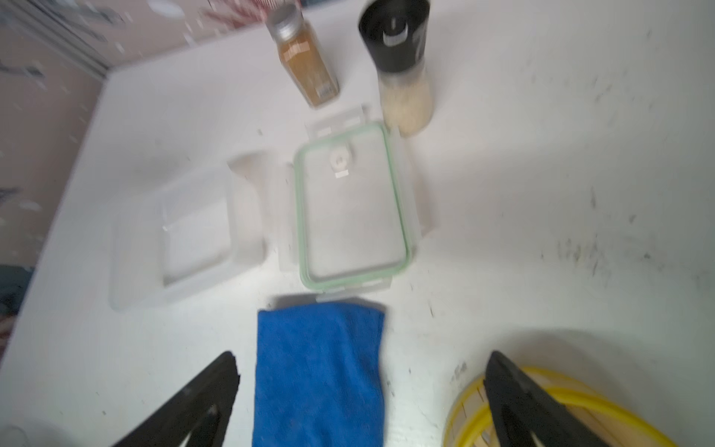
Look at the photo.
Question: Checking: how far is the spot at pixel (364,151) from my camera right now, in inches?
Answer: About 13.3 inches.

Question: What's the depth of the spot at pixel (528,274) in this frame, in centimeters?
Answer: About 25.2 centimeters.

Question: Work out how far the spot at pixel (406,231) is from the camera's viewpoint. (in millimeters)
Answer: About 295 millimeters.

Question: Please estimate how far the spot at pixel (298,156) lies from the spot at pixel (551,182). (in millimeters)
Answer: About 313 millimeters.

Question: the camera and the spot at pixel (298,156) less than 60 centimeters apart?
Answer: Yes.

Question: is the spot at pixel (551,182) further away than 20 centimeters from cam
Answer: Yes.

